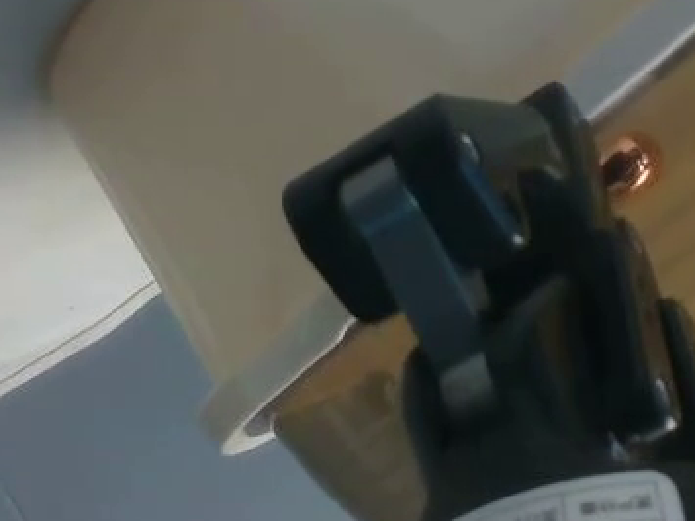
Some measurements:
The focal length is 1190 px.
1. Range to the spot at pixel [138, 512]?
[A] 2.32 meters [B] 1.49 meters [C] 3.60 meters [D] 5.58 meters
[B]
2. quick q: the spot at pixel [173, 437] under 3 meters from the cam?
[A] No [B] Yes
[B]
3. I need to know which is nearer the camera, the spot at pixel [216, 516] or the spot at pixel [28, 171].
[A] the spot at pixel [216, 516] [B] the spot at pixel [28, 171]
[B]
4. What depth would a depth sensor at the camera report for the spot at pixel [173, 16]?
[A] 0.69 meters [B] 0.33 meters [C] 3.03 meters [D] 1.44 meters
[B]
5. Estimate depth: the spot at pixel [138, 435].
[A] 2.41 meters [B] 0.93 meters [C] 3.89 meters [D] 1.49 meters
[D]
6. depth from camera for the spot at pixel [2, 69]
[A] 0.19 meters [B] 0.10 meters [C] 0.72 meters [D] 0.37 meters
[D]
